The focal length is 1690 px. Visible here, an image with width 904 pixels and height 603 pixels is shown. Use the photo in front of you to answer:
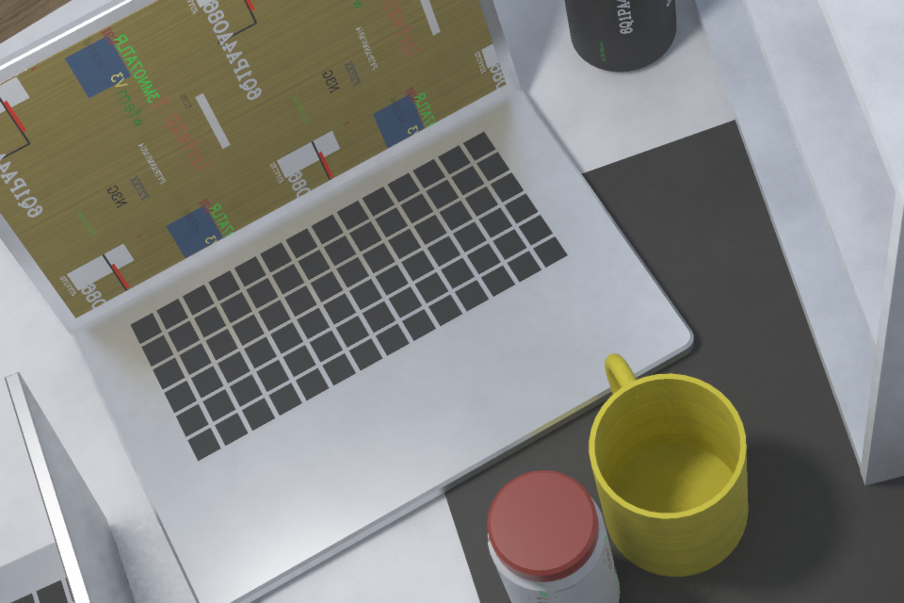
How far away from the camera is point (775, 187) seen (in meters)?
1.064

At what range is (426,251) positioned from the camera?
3.546 ft

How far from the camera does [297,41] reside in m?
1.022

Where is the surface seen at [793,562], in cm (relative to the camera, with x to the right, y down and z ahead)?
(19.4, 14.8, 96.0)

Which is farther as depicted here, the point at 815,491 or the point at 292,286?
the point at 292,286

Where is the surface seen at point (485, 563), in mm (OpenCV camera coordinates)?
(20, 154, 990)

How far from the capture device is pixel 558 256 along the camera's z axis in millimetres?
1062

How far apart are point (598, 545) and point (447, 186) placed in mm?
314

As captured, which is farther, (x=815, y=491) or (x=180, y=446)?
(x=180, y=446)

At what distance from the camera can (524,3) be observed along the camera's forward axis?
3.858 feet

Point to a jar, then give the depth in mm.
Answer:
(551, 542), 857 mm

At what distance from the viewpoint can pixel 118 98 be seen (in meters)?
0.993

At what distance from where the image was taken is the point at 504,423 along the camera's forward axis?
1016 mm

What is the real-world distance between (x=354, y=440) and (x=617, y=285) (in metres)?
0.188

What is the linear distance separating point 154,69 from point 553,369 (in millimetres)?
298

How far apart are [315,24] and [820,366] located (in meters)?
0.367

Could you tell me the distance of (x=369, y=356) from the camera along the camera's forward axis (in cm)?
105.1

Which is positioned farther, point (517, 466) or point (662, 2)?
point (662, 2)
